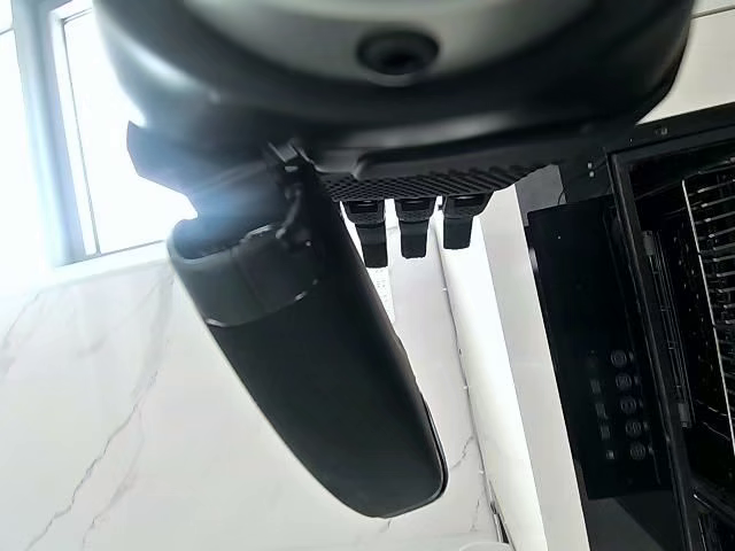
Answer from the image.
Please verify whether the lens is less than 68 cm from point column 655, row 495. Yes
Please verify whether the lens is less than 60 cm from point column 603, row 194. Yes
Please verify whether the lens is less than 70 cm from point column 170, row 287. No
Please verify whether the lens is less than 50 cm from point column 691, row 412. Yes
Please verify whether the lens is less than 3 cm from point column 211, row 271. No
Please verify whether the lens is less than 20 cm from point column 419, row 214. Yes
